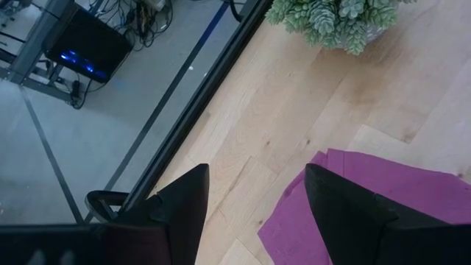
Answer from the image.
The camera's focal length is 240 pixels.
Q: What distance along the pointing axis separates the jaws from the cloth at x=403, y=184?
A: Along the tool axis, the cloth at x=403, y=184 sits beyond the tool tip by 74mm.
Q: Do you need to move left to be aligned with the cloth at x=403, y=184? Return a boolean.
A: false
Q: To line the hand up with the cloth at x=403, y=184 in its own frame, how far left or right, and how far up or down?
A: The sideways and vertical offset from the gripper's axis to the cloth at x=403, y=184 is 128mm right and 50mm down.
